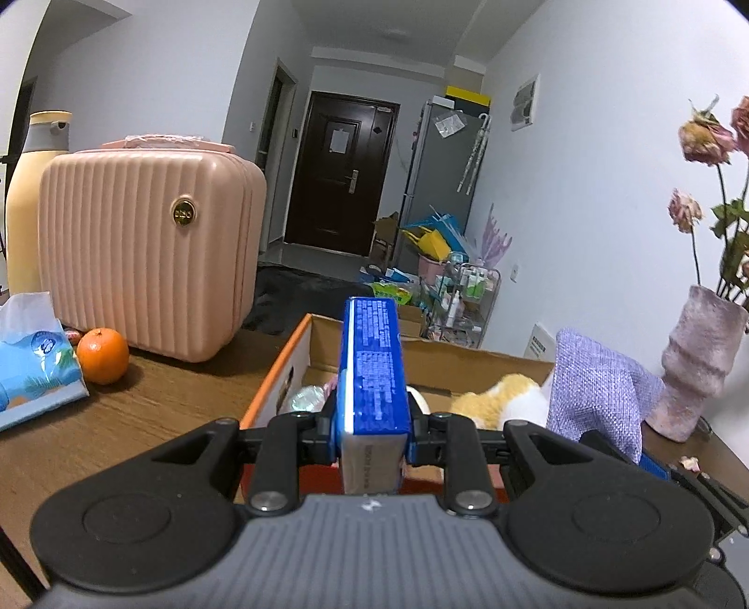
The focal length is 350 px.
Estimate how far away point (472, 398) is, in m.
0.336
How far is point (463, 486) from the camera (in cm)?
6.5
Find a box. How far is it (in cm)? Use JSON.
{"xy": [443, 371], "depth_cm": 42.3}
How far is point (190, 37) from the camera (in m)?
1.821
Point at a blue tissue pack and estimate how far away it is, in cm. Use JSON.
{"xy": [373, 417], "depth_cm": 11.0}
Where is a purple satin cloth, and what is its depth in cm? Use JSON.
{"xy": [602, 389], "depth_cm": 15.9}
